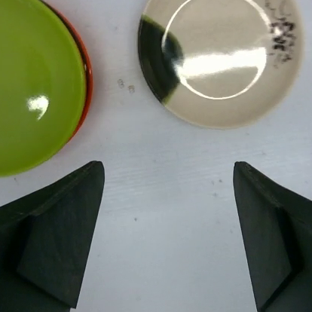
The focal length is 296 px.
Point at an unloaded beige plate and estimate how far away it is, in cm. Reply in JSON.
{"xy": [221, 41], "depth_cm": 28.0}
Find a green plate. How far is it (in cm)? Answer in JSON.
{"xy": [0, 75], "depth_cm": 24.7}
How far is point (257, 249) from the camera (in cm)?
10.8
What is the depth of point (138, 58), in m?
0.277
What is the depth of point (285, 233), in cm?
8.0
